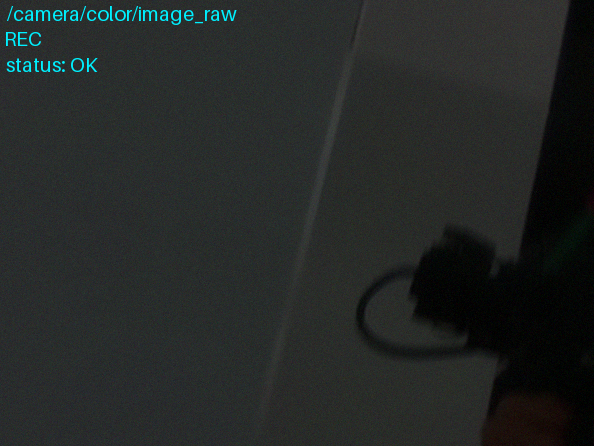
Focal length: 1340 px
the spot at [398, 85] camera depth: 2.2 m.
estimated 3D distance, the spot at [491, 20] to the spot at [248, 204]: 1.5 m.
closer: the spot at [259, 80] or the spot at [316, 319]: The spot at [259, 80].
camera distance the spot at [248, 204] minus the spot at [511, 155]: -1.3 m.
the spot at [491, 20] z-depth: 2.3 m.
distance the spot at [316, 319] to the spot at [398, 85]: 0.4 m.
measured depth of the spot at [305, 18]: 0.9 m.
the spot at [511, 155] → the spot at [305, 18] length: 1.3 m.
